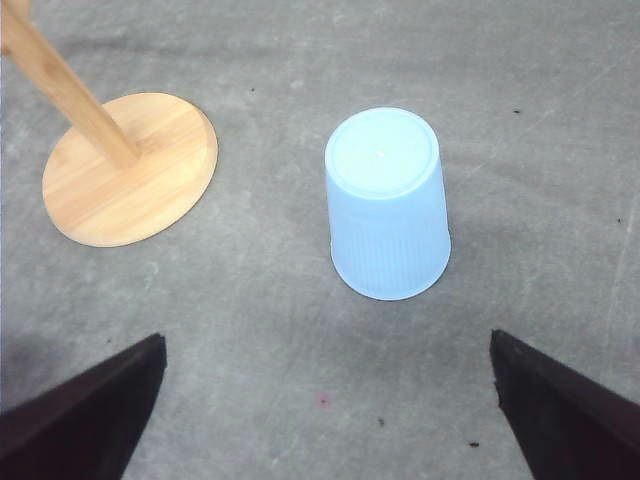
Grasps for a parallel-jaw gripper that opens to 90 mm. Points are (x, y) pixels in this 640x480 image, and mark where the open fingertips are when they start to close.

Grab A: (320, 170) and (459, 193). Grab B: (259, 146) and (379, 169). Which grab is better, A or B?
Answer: A

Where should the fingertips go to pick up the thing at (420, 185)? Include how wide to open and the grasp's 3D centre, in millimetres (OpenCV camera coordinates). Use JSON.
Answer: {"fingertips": [[312, 202], [462, 191]], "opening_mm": 82, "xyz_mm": [32, -23, 248]}

